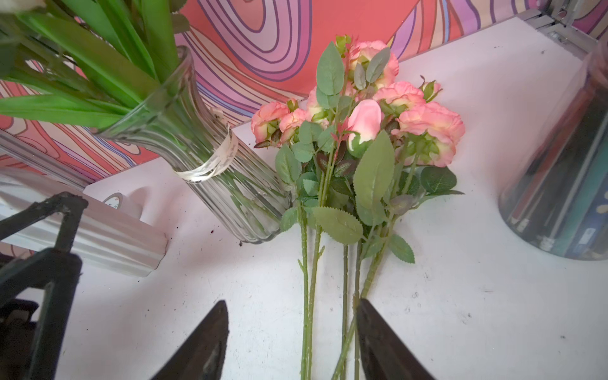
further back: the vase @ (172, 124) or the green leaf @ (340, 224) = green leaf
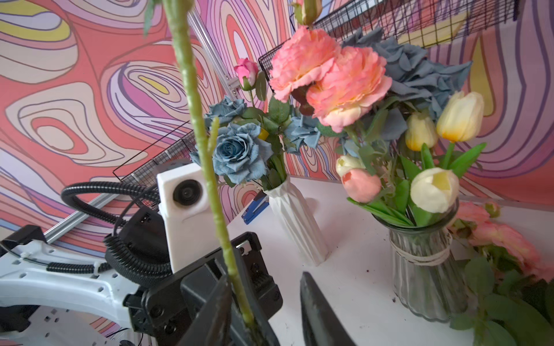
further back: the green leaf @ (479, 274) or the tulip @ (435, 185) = green leaf
